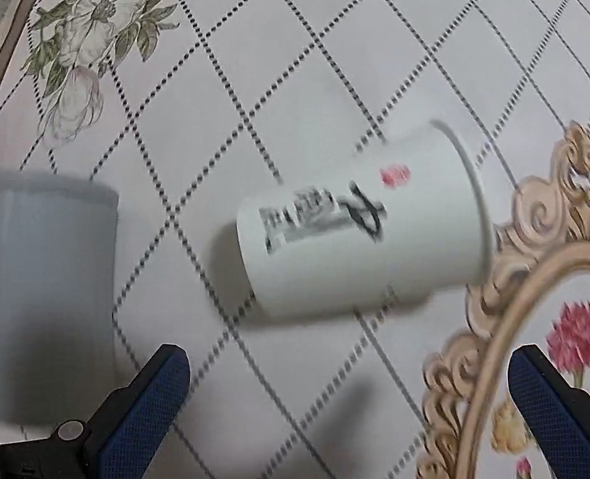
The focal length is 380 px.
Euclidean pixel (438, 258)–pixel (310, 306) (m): 0.053
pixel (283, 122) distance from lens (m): 0.201
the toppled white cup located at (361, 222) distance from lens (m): 0.131
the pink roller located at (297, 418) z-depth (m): Not in view
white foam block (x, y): Not in view
